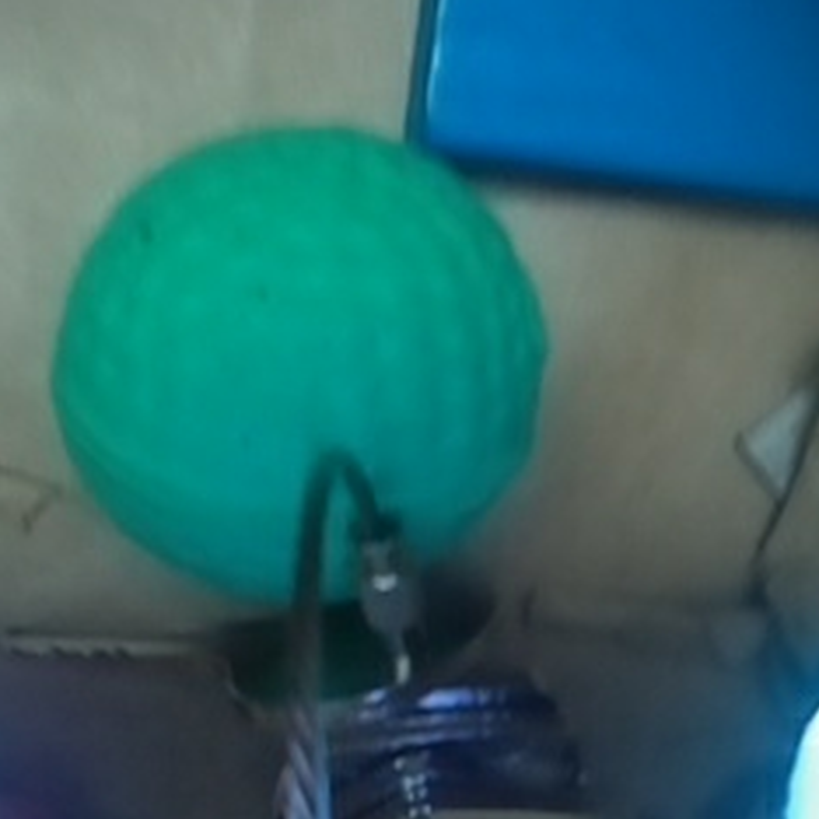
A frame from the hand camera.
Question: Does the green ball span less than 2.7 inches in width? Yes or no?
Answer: yes

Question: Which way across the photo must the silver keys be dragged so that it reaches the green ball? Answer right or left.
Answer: left

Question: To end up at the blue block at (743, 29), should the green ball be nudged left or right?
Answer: right

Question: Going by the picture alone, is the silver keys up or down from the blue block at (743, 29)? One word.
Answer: down

